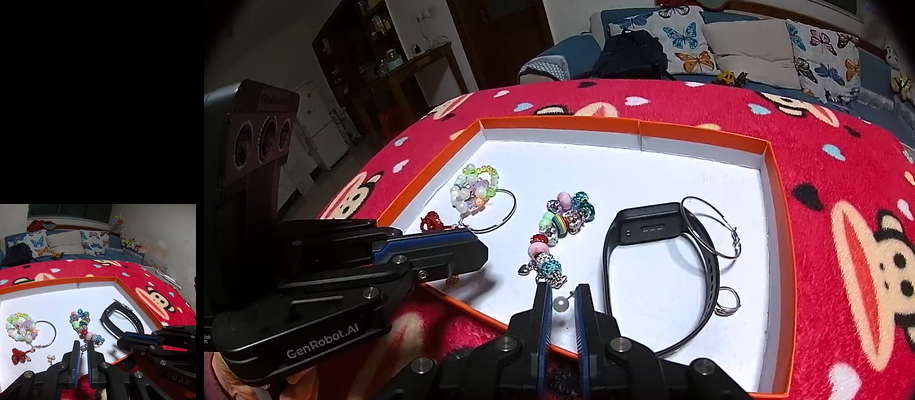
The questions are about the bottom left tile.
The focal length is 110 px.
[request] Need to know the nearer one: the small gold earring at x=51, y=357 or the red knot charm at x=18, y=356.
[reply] the red knot charm
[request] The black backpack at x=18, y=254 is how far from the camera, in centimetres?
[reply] 95.3 centimeters
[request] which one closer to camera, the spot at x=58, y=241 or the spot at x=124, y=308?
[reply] the spot at x=124, y=308
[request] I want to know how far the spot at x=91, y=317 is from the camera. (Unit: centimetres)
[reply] 20.1 centimeters
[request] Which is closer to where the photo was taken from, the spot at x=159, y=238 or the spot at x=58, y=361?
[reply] the spot at x=58, y=361
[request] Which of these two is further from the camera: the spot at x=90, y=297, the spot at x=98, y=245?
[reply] the spot at x=98, y=245
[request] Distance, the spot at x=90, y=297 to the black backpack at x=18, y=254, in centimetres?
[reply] 128.1 centimeters
